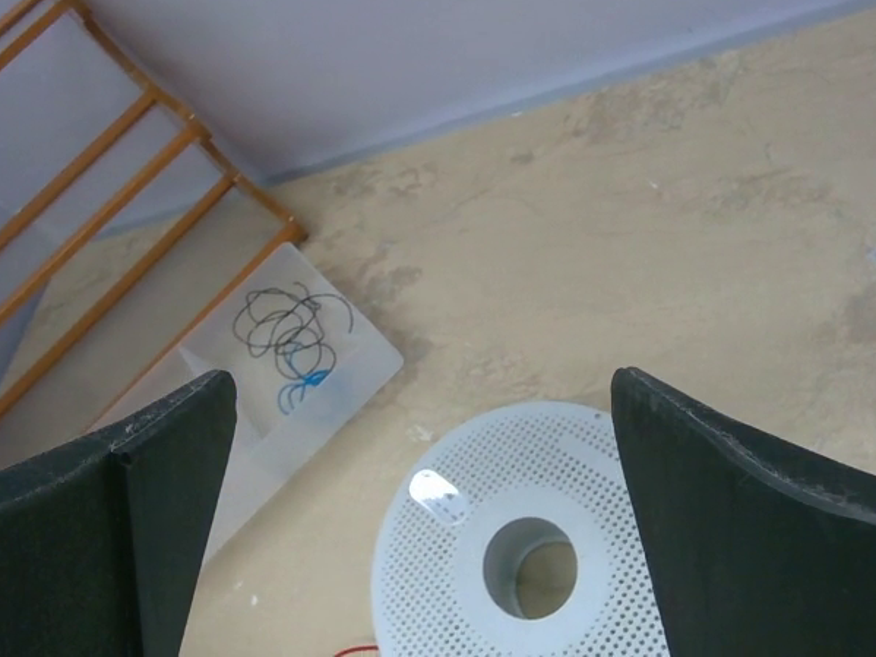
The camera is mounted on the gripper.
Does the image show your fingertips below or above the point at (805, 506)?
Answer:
In the image, the fingertips are above the point at (805, 506).
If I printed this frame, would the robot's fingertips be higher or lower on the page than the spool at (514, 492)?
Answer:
In the frame, the robot's fingertips appear higher than the spool at (514, 492).
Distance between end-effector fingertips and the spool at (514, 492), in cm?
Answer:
About 25.3 cm from the spool at (514, 492).
